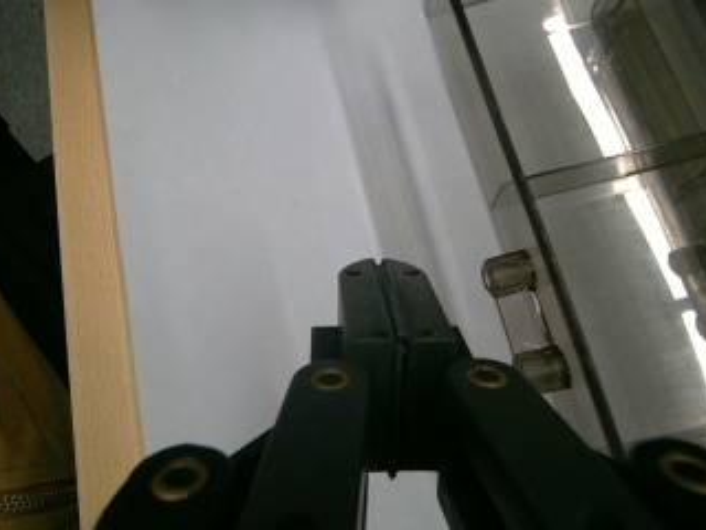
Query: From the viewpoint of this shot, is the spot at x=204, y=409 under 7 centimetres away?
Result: no
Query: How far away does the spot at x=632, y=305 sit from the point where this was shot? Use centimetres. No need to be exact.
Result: 17 centimetres
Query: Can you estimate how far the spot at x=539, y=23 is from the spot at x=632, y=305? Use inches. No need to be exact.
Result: 5 inches
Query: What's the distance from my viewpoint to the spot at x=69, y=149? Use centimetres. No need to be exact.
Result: 20 centimetres
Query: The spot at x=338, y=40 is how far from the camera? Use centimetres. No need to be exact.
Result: 20 centimetres
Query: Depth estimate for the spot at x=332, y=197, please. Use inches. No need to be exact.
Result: 7 inches
